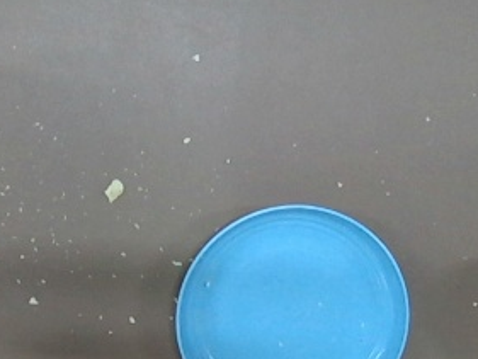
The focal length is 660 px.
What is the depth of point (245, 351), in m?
0.583
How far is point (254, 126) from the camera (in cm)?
56.3
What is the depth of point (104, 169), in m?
0.569
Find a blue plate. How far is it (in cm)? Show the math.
Position in the image: (295, 302)
Endpoints: (177, 318), (409, 318)
Apparent span = 409 - 177 = 232 px
Actual span ≈ 19.8 cm
Distance = focal length × actual span / apparent span = 660 × 19.8 / 232 = 56.3 cm
